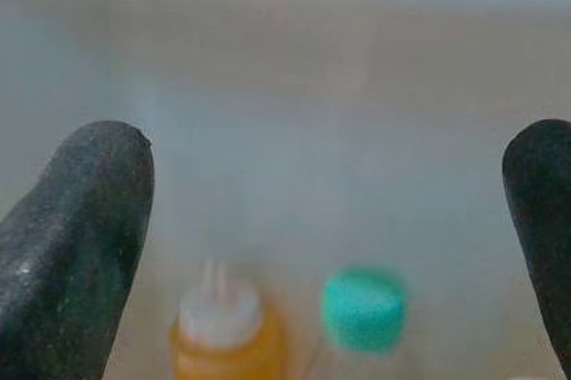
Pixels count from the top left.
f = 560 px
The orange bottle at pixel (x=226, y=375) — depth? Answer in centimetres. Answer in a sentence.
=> From the viewpoint of this photo, the orange bottle at pixel (x=226, y=375) is 23.6 cm away.
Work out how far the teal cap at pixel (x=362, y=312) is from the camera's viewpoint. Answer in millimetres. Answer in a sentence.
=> The teal cap at pixel (x=362, y=312) has a depth from the camera of 171 mm.
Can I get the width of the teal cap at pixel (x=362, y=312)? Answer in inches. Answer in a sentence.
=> A gripper closing on the teal cap at pixel (x=362, y=312) needs an opening of about 1.0 in.
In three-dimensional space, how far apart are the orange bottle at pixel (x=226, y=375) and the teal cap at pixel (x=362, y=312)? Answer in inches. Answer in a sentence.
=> Between the orange bottle at pixel (x=226, y=375) and the teal cap at pixel (x=362, y=312), the distance is 3.7 in.
